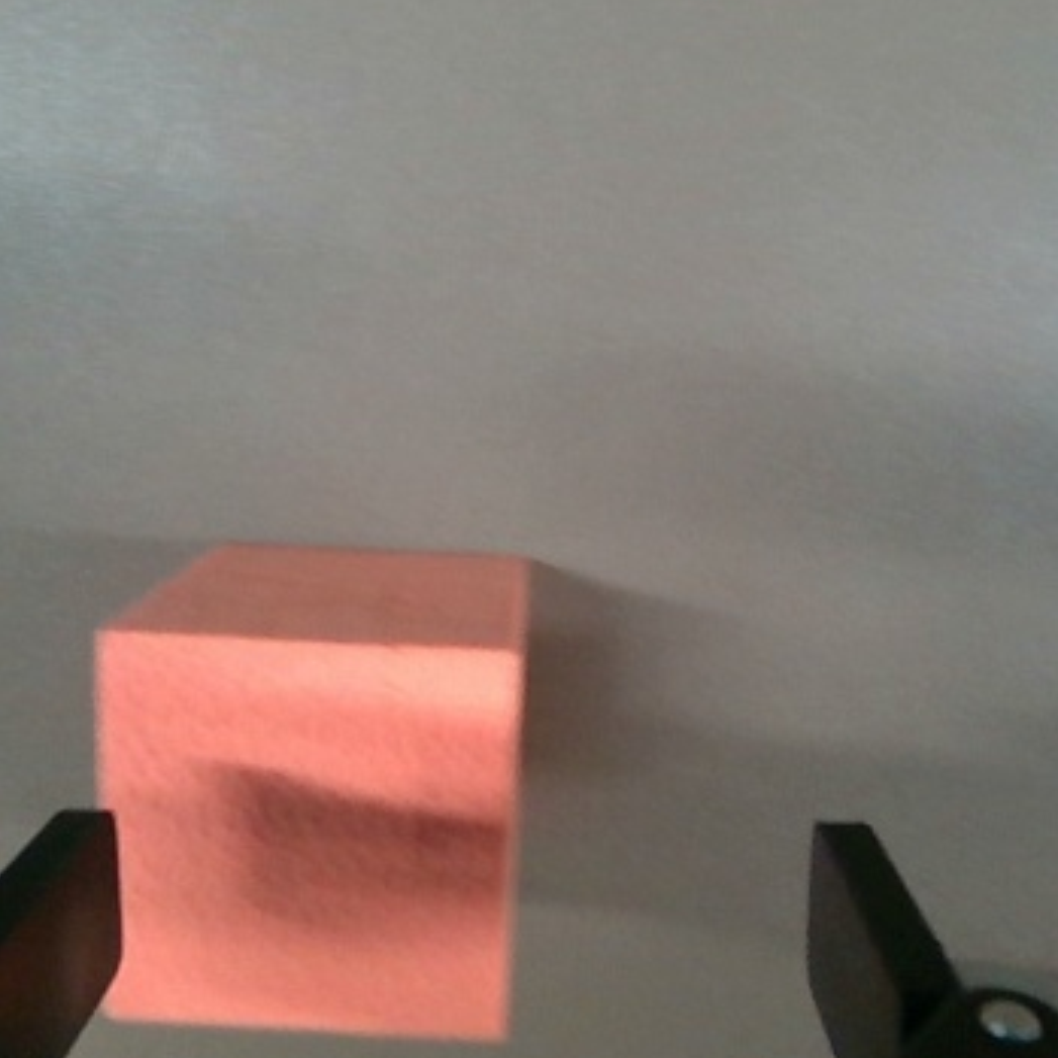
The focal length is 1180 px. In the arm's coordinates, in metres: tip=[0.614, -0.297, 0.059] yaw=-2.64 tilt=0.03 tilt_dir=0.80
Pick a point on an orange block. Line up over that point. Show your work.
Orange block: pixel (316, 823)
Going straight down, the gripper lands at: (468, 870)
Offset right in the picture ≈ -0.021 m
Offset up in the picture ≈ 0.007 m
Picture right, in the arm's axes = (cos(yaw), sin(yaw)) = (cos(-2.64), sin(-2.64)) = (-0.877, -0.481)
Picture up, in the arm's axes = (-sin(yaw), cos(yaw)) = (0.481, -0.877)
Move = offset right * picture right + offset up * picture up = -0.021 * (-0.877, -0.481) + 0.007 * (0.481, -0.877) = (0.022, 0.004) m
Goal = tip + move = (0.614, -0.297) + (0.022, 0.004) = (0.636, -0.293) m
Distance to move = sqrt(0.022^2 + 0.004^2) = 0.022 m
Lined up before the move (within 0.02 m)? 0.022 >= 0.02, so no
